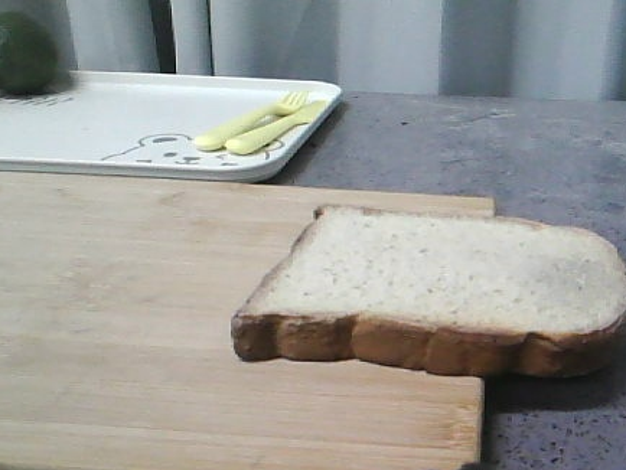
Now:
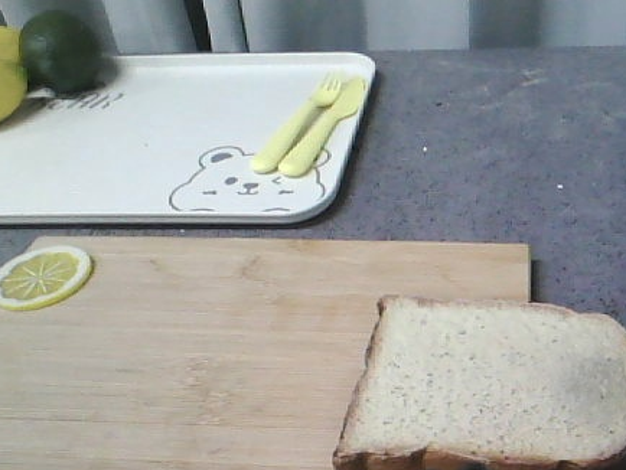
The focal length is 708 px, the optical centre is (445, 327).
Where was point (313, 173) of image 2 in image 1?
[262, 154]
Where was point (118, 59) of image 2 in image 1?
[75, 73]
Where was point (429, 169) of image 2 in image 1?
[388, 160]
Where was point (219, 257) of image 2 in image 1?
[138, 189]
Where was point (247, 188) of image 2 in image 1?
[186, 160]
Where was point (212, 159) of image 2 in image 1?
[154, 140]
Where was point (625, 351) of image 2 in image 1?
[606, 256]
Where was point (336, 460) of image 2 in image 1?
[236, 323]
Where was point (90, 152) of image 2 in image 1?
[20, 126]
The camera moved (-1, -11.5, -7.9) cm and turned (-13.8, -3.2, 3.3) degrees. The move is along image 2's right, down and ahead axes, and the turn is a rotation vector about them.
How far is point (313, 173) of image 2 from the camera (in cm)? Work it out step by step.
Same point in image 1: (262, 154)
Lens distortion: small
With the camera's turn undone = (262, 154) rotated by (13.8, 3.2, -3.3) degrees = (273, -27)
Shift in y = -27 − 173 = -200 px
Pixels from centre = -27 − 327 = -354 px
Depth = (focal length × move down − pixels from centre × move ahead) / shift = (708 × (-11.5) − (-354) × (-7.9)) / (-200) = (-8142 − 2796.6) / (-200) = -10938.6 / (-200) = 54.7 cm
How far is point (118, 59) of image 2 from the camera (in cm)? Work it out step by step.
Same point in image 1: (75, 73)
Lens distortion: small
With the camera's turn undone = (75, 73) rotated by (13.8, 3.2, -3.3) degrees = (63, -106)
Shift in y = -106 − 59 = -165 px
Pixels from centre = -106 − 327 = -433 px
Depth = (focal length × move down − pixels from centre × move ahead) / shift = (708 × (-11.5) − (-433) × (-7.9)) / (-165) = (-8142 − 3420.7) / (-165) = -11562.7 / (-165) = 70.1 cm
